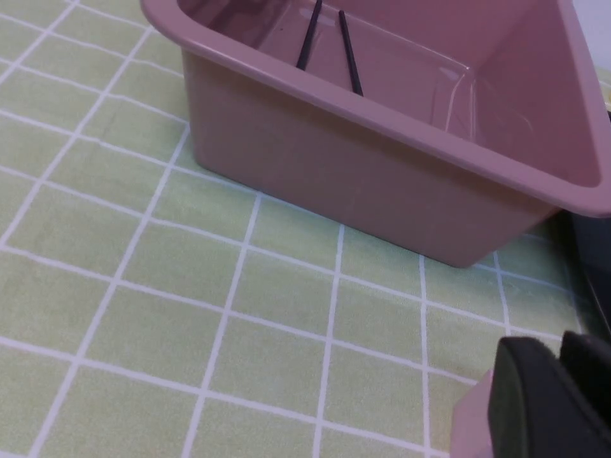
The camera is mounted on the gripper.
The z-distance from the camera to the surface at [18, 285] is 22.8 centimetres.
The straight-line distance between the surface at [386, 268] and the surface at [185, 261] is 10.2 centimetres.
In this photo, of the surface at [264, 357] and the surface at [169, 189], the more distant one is the surface at [169, 189].
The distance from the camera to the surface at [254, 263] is 27.1 centimetres.
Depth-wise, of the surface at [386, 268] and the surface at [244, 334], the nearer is the surface at [244, 334].
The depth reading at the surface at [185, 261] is 25.9 centimetres.
